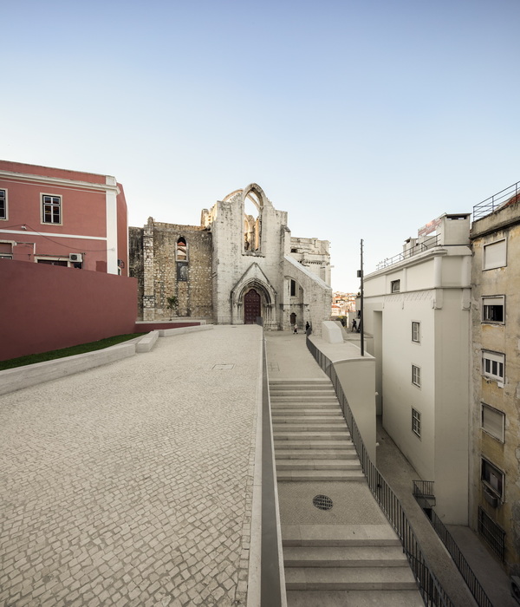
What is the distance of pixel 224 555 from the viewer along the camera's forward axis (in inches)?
97.0

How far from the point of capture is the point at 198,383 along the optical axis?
7277mm

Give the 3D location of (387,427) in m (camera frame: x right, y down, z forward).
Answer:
(7.29, 7.09, 14.74)

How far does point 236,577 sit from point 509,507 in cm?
1136

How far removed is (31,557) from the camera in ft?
7.79

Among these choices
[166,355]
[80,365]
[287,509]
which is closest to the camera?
[287,509]

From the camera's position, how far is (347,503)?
600 cm

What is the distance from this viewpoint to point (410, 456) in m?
12.2

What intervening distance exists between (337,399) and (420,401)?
5.16m

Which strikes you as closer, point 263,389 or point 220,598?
point 220,598

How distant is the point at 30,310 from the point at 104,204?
7789mm

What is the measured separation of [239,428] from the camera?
15.9 feet

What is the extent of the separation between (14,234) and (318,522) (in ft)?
55.2

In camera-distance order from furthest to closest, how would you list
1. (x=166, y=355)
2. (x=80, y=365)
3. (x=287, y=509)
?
(x=166, y=355), (x=80, y=365), (x=287, y=509)

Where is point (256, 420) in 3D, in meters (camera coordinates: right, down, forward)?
(-0.08, 2.36, 5.19)

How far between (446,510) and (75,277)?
17316mm

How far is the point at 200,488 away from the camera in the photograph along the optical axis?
11.0 feet

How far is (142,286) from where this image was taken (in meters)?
22.7

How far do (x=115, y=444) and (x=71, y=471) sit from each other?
717mm

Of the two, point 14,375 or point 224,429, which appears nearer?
point 224,429

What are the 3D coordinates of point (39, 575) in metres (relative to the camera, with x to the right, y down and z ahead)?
(-1.89, 2.33, 2.21)

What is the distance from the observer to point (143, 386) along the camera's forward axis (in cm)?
705
